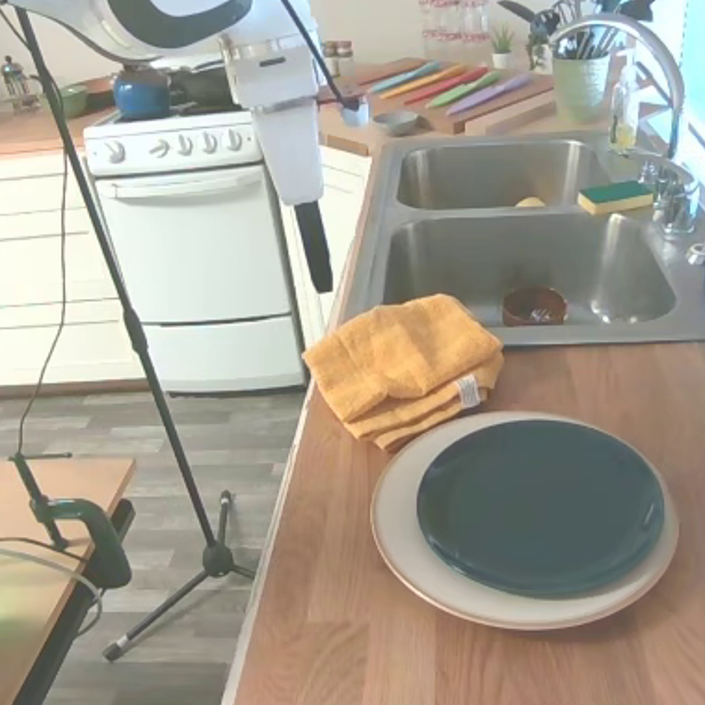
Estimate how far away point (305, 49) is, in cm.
60.2
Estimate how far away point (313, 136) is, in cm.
57.4
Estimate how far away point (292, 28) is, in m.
0.593
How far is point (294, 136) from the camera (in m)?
0.573
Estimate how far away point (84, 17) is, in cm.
60.0
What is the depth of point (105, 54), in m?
0.647
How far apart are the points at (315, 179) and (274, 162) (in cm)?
3.5
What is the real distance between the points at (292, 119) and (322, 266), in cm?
14.5
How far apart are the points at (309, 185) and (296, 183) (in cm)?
1.1
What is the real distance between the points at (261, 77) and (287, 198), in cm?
9.6
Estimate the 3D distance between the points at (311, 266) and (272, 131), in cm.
13.8
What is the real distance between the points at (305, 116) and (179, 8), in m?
0.119
